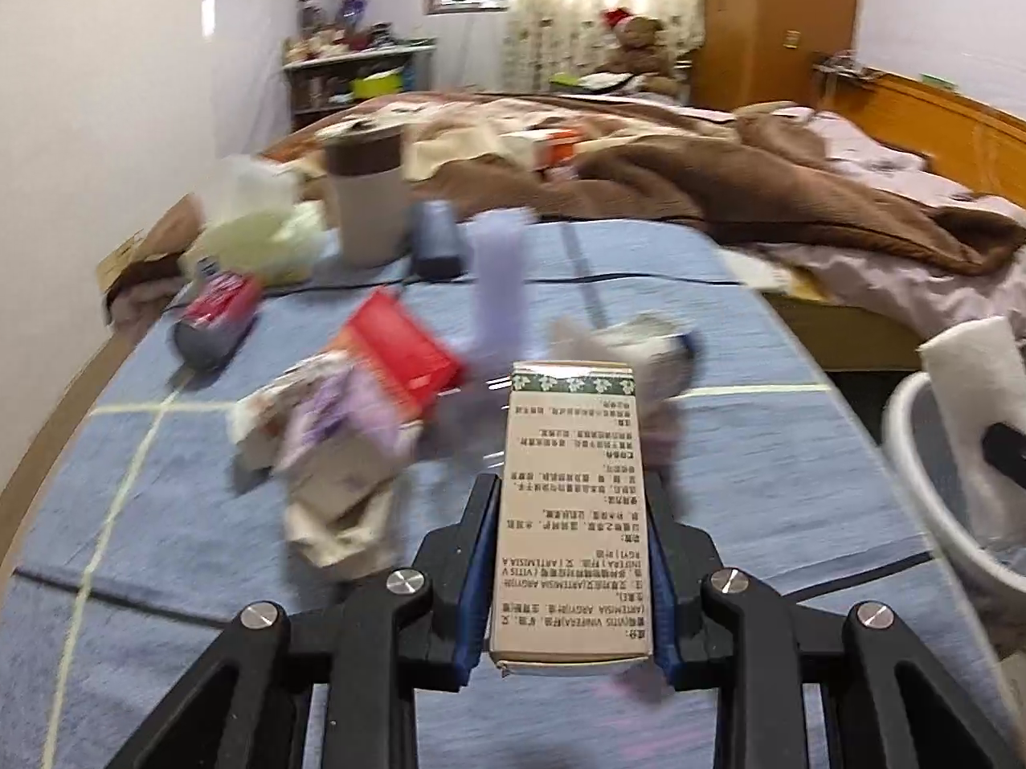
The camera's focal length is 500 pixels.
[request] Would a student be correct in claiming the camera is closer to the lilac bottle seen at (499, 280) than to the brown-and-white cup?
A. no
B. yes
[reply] B
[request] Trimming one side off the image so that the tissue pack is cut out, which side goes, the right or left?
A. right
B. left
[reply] B
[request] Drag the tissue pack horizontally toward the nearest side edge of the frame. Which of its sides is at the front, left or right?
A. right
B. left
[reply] B
